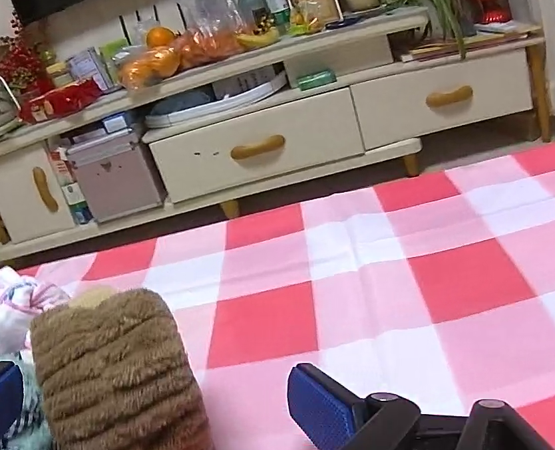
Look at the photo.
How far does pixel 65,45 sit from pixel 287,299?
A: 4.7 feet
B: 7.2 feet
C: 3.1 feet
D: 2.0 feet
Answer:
A: 4.7 feet
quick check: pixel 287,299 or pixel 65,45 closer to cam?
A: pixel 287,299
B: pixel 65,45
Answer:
A: pixel 287,299
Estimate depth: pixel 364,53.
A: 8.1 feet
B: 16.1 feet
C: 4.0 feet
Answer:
C: 4.0 feet
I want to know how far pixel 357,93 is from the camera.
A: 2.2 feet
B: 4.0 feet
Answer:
B: 4.0 feet
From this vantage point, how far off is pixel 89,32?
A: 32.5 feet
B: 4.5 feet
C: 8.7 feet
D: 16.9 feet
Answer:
B: 4.5 feet
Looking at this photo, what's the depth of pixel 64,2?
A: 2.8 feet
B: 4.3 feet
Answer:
B: 4.3 feet
